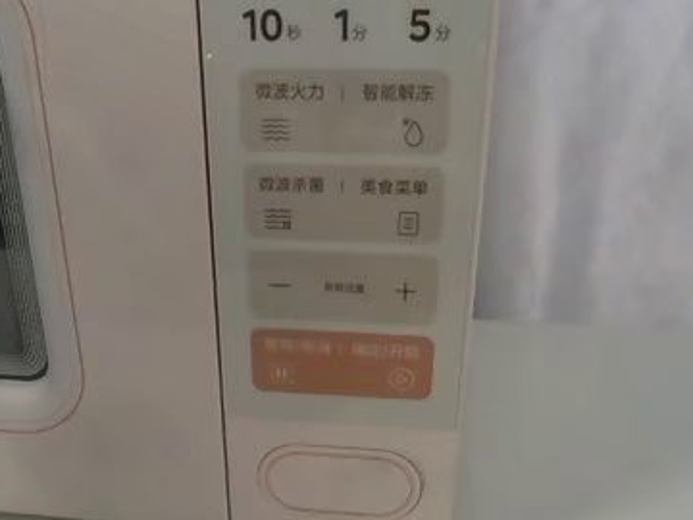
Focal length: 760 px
Of pixel (538, 495) and the orange key at pixel (339, 363), the one nearer the lens is the orange key at pixel (339, 363).
As the crow flies, the orange key at pixel (339, 363) to pixel (168, 31) is 11.0 centimetres.
A string stretched from pixel (158, 397) to the button at pixel (339, 482) would measure 6.9 centimetres.
Pixel (653, 374) sits 42.8 centimetres from the camera.
The depth of pixel (168, 31) is 21.4 centimetres.
Of pixel (208, 93) and pixel (158, 397), the one nearer the lens is pixel (208, 93).
